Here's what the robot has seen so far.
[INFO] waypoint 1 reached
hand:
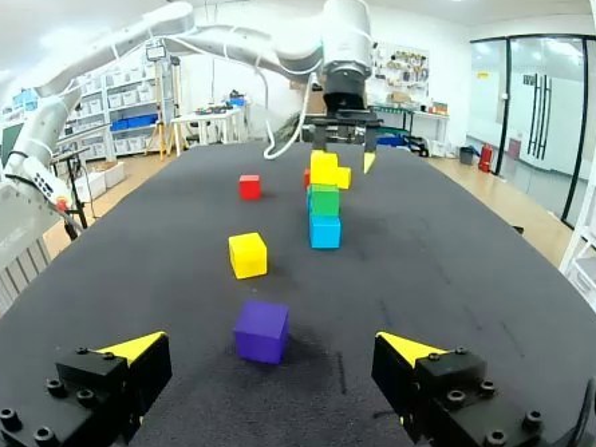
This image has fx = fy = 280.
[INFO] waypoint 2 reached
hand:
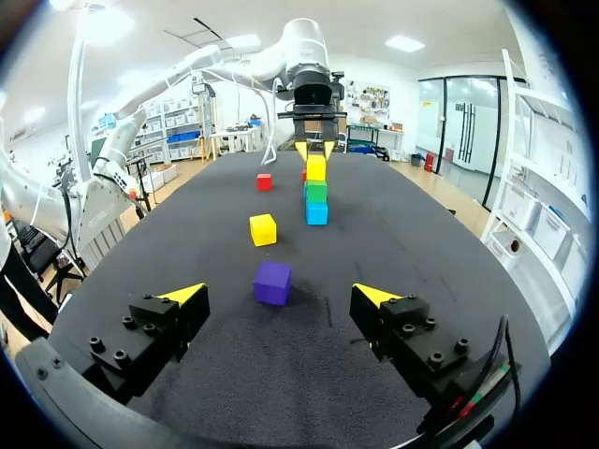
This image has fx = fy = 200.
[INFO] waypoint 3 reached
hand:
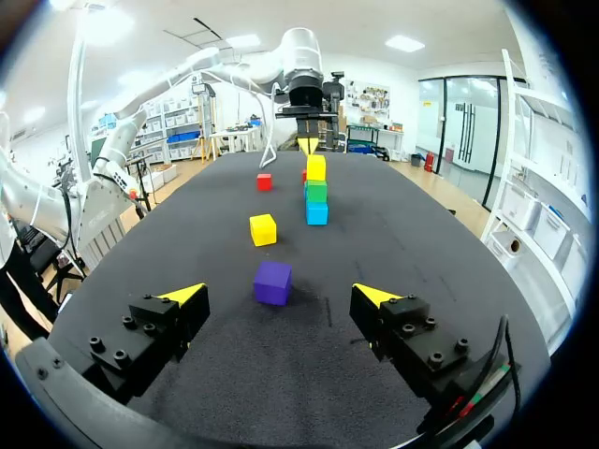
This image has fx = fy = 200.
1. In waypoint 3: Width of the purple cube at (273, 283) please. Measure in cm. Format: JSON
{"answer_cm": 3.2}
